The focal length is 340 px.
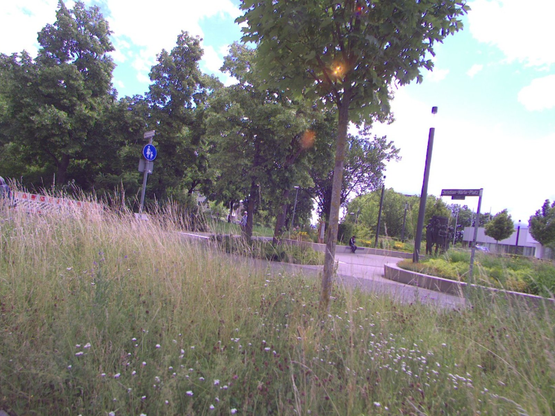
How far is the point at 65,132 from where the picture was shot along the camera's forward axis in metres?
17.5

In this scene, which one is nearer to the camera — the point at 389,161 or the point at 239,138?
the point at 239,138

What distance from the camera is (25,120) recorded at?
17.5 meters

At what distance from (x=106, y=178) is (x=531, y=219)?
108 ft

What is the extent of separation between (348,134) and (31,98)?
2057 centimetres

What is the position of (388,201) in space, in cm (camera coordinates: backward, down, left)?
(-7637, -139, -2416)

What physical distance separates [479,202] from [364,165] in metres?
18.5

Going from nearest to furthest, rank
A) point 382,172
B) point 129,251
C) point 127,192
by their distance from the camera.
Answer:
point 129,251 → point 127,192 → point 382,172

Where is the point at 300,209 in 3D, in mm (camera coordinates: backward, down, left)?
(-50858, 213, -3446)

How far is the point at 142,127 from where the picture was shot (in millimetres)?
19810

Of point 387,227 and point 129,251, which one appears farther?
point 387,227

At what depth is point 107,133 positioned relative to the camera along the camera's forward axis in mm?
19704

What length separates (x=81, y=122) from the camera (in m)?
18.3

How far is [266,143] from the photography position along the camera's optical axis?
14162 millimetres

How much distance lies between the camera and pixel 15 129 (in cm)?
1783

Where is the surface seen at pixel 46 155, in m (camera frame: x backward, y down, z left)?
(-20.41, -3.10, 14.19)

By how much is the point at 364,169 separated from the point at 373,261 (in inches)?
372

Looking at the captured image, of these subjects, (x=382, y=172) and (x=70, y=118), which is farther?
(x=382, y=172)

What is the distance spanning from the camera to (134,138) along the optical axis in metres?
20.7

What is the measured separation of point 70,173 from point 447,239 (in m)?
27.1

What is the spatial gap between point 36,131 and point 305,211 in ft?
123

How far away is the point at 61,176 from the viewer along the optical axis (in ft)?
66.5

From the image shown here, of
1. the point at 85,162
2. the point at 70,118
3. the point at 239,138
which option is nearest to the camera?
the point at 239,138
